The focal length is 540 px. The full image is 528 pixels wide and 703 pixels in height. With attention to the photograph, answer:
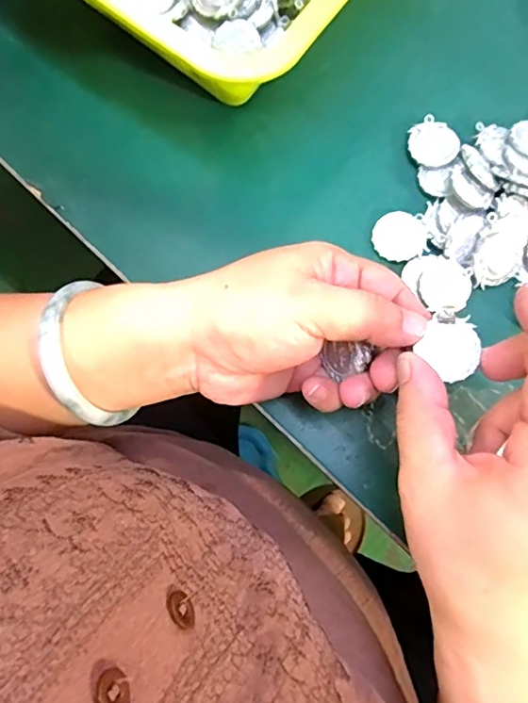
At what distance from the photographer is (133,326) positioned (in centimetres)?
22.7

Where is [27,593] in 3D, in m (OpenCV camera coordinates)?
(-0.067, 0.069, 0.154)

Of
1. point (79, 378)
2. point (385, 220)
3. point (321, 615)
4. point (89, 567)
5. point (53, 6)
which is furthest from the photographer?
point (53, 6)

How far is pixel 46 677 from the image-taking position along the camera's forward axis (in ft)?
0.466

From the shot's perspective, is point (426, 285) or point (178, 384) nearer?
point (178, 384)

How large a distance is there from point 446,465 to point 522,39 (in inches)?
10.81

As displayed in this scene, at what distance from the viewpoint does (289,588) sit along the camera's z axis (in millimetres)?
219

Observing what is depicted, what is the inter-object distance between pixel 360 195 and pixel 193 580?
0.719 ft

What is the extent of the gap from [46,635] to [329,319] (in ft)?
0.466

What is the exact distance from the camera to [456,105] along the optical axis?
31.7 cm

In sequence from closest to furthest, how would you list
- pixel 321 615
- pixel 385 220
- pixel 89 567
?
pixel 89 567
pixel 321 615
pixel 385 220

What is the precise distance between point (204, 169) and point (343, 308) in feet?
0.491

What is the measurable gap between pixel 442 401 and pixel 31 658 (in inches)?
6.43

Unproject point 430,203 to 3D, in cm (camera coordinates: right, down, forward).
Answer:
(9.3, -8.3, 30.1)

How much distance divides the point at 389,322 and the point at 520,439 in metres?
0.068

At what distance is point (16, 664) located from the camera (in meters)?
0.141

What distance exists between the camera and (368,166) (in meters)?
0.310

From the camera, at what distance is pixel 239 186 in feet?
1.020

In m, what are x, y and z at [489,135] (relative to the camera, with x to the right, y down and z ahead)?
(0.127, -0.122, 0.304)

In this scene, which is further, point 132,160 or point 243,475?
point 243,475

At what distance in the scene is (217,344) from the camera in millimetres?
220

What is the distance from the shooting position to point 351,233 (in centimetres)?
30.1

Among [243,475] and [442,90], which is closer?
[442,90]
